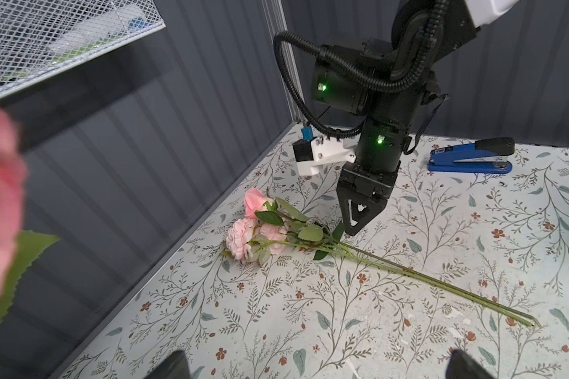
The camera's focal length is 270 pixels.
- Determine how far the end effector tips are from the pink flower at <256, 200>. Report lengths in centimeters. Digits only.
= 42.0
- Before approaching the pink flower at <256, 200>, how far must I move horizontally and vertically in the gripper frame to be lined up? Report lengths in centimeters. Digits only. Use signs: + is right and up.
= [-11.0, -12.2]
